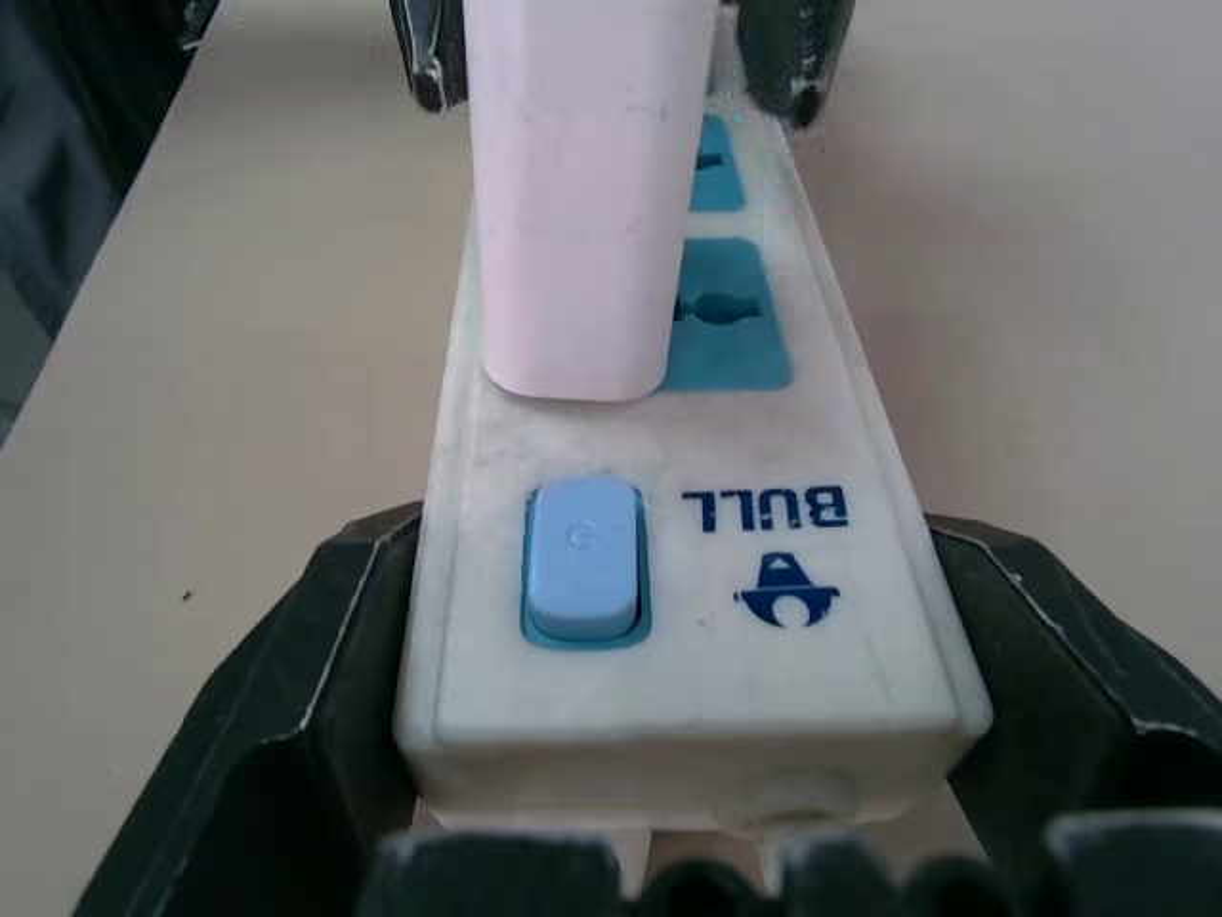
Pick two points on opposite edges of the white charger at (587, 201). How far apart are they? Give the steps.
Actual span ≈ 2.2 cm
Endpoints: (474, 201), (688, 201)
Span in pixels = 688 − 474 = 214 px
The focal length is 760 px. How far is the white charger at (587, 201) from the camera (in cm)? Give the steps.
Distance from the camera = focal length × actual span ÷ span in pixels = 760 × 2.2 ÷ 214 = 7.8 cm
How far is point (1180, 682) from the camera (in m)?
0.060
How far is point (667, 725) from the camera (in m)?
0.068
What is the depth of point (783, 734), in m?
0.068
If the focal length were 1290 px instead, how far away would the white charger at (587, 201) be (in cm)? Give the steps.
Distance from the camera = focal length × actual span ÷ span in pixels = 1290 × 2.2 ÷ 214 = 13.3 cm
